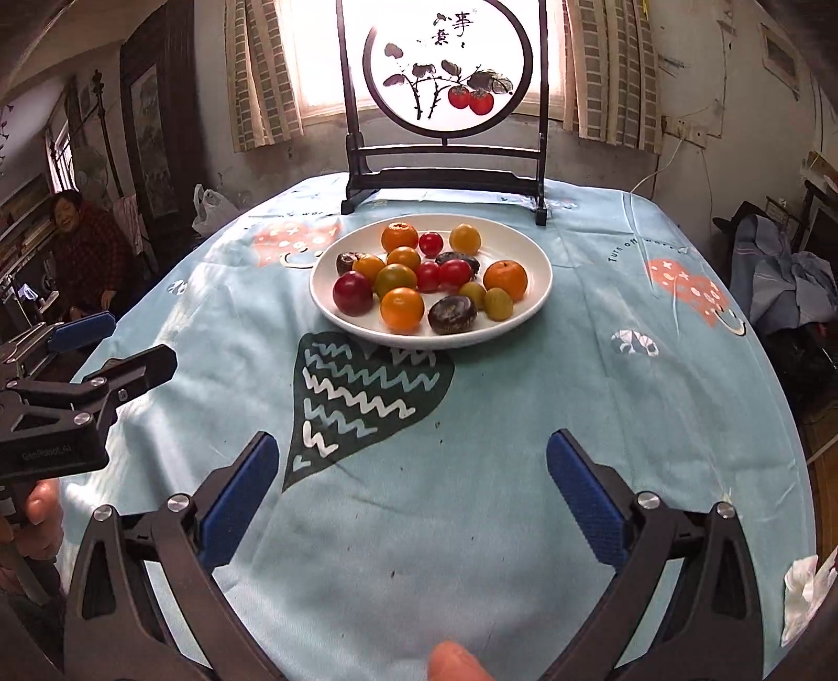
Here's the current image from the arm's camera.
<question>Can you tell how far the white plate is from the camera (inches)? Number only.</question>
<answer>15.1</answer>
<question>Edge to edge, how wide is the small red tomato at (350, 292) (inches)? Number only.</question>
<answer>1.5</answer>
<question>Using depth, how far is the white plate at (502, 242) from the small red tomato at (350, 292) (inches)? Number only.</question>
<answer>8.2</answer>
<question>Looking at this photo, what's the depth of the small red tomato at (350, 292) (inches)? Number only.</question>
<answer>11.7</answer>
